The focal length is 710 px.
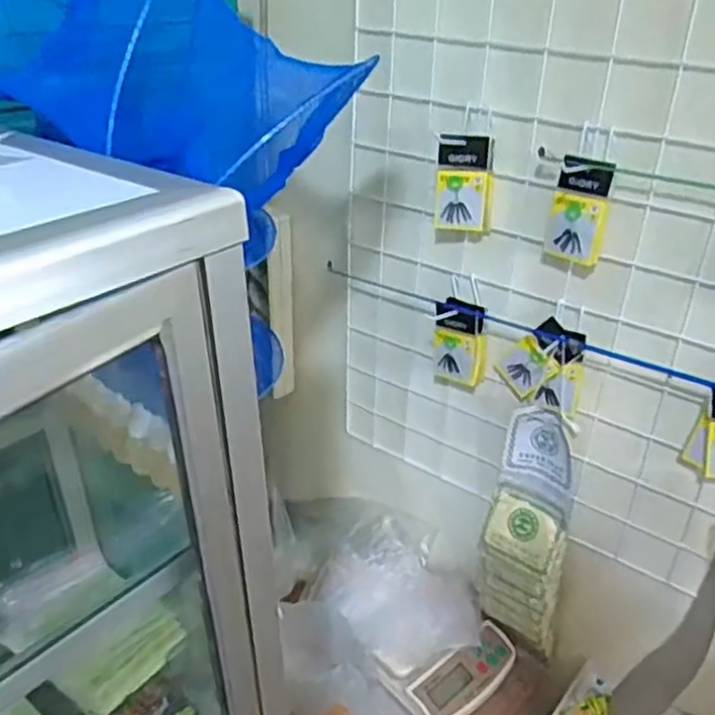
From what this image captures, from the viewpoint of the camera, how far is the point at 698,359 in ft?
2.180

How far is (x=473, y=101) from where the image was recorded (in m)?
0.696

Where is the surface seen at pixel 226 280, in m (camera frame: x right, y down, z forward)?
(-0.072, -0.042, 0.392)

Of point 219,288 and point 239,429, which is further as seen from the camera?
point 239,429

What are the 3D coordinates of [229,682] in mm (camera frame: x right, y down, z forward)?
(-92, 233, 513)

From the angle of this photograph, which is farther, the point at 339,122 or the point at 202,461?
the point at 339,122

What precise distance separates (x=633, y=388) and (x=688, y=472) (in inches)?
3.95

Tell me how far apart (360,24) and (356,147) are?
12.6 centimetres

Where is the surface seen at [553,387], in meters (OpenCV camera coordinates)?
(0.206, 0.031, 0.750)

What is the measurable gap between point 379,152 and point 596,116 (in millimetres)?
243

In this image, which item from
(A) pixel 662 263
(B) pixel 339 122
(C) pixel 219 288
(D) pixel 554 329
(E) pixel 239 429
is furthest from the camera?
(B) pixel 339 122

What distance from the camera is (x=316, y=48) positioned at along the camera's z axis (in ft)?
2.522

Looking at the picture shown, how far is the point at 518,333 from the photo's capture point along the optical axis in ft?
2.471

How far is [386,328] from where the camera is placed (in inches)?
34.52

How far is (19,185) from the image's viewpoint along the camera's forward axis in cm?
38.9

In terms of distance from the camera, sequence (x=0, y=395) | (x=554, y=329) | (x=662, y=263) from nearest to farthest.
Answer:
(x=0, y=395) < (x=662, y=263) < (x=554, y=329)

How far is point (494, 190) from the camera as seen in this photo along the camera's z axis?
0.719m

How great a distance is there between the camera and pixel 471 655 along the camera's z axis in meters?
0.867

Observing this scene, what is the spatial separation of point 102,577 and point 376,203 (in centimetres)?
49.2

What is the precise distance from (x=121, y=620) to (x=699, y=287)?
582 mm

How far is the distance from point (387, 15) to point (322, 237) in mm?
265

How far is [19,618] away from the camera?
66.6 cm

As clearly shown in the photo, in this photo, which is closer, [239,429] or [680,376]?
[239,429]
